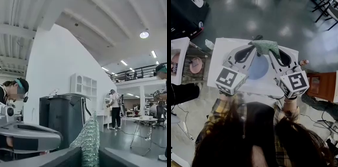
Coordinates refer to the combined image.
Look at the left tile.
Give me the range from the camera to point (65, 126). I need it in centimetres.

I'd say 109.9 centimetres.

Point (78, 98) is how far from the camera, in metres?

Looks like 1.313 metres.

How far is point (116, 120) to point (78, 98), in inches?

Straight line: 94.3 inches.

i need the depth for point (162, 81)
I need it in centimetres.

Around 392.2 centimetres.

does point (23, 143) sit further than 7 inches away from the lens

No.

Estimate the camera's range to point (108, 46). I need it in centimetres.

It's roughly 660.5 centimetres from the lens.

